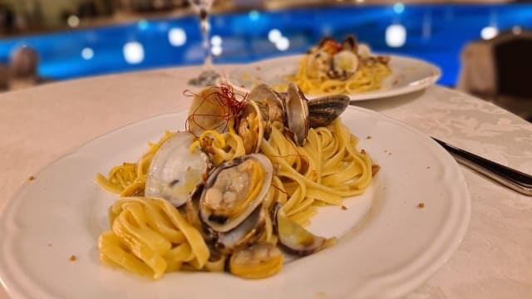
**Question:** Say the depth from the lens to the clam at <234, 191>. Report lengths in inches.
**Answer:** 16.0 in

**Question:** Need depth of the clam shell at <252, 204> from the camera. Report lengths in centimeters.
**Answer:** 40.1 cm

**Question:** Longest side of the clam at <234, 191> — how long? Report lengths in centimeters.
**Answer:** 4.7 cm

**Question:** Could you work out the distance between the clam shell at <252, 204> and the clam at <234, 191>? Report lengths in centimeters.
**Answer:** 1.3 cm

